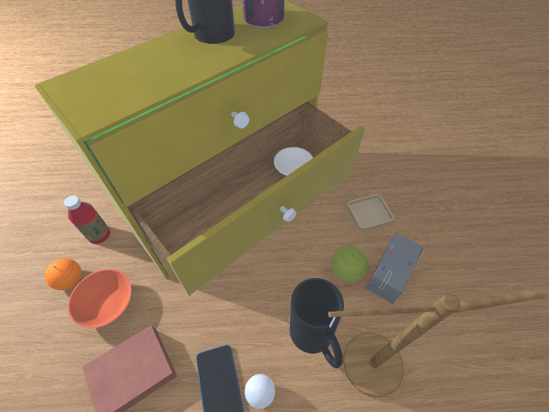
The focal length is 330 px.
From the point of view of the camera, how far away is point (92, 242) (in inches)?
32.75

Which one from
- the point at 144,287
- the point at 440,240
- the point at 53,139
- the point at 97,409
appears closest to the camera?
the point at 97,409

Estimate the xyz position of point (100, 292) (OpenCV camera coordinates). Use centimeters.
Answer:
(-39.8, 19.7, 75.9)

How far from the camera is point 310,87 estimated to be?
672 millimetres

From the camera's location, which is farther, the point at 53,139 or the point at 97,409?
the point at 53,139

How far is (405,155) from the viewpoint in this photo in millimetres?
1018

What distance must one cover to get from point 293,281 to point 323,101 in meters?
0.68

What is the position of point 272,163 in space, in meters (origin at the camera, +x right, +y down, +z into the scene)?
(-0.005, -0.101, 0.789)

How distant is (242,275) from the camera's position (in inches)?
31.08

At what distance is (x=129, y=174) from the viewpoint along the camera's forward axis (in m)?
0.50

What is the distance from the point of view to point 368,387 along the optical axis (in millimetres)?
641

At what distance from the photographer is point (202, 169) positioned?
2.133 ft

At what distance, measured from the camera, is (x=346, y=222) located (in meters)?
0.88

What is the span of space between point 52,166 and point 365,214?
36.24 inches

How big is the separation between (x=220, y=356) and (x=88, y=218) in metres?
0.43

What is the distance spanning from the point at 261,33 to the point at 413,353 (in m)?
0.69

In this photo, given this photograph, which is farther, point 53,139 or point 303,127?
point 53,139

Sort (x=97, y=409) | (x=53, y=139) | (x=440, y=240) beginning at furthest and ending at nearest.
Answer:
(x=53, y=139) > (x=440, y=240) > (x=97, y=409)

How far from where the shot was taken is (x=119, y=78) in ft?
1.64

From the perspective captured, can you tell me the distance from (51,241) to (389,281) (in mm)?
824

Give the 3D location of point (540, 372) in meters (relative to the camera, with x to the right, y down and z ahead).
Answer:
(0.537, 0.336, 0.669)

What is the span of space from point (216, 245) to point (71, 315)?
15.48 inches
